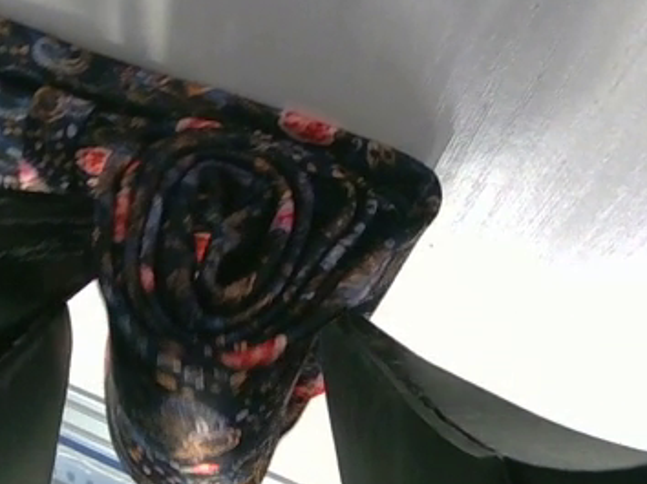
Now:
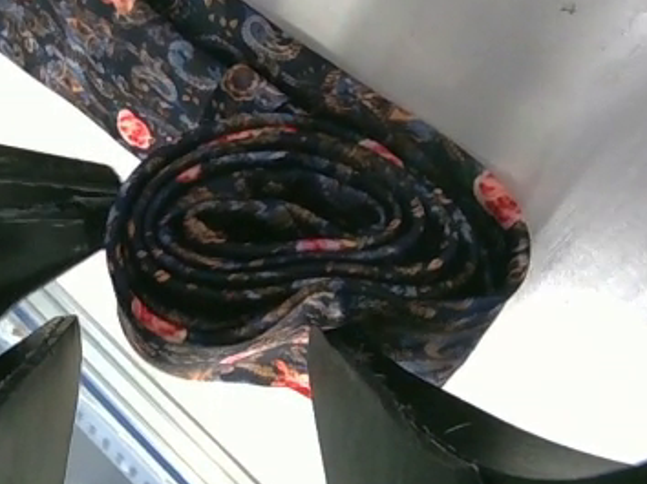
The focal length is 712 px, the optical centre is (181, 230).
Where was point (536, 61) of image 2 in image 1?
out of view
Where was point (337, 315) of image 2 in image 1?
on the gripper
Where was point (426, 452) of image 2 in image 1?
on the gripper
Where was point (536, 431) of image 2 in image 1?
on the gripper
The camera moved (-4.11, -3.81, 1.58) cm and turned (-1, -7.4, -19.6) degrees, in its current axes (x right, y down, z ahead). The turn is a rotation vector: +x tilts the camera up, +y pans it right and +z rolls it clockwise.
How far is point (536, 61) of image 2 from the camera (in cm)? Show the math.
Same point in image 1: out of view, so can't triangulate
Depth ≈ 12.4 cm
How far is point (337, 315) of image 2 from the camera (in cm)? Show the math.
Same point in image 1: it moves with the camera, so can't triangulate
Depth ≈ 11.8 cm
